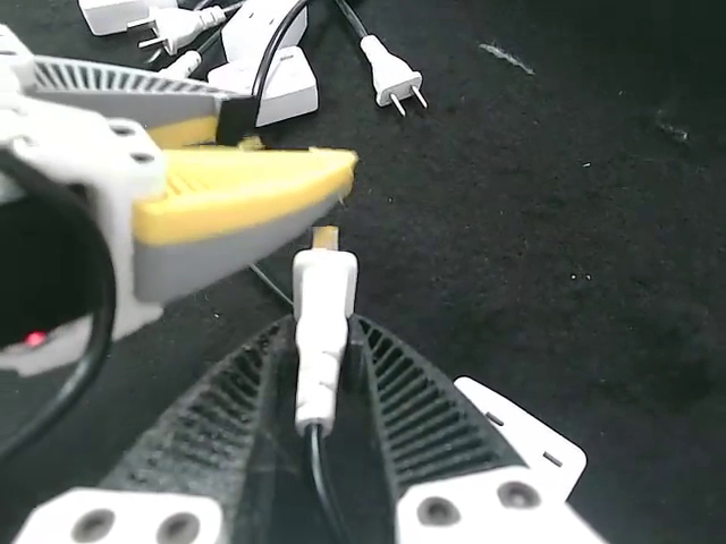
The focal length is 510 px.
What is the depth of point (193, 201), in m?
0.096
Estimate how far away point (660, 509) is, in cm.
18.4
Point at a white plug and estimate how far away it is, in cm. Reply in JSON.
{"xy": [323, 271], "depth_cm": 13.1}
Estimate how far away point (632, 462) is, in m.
0.191
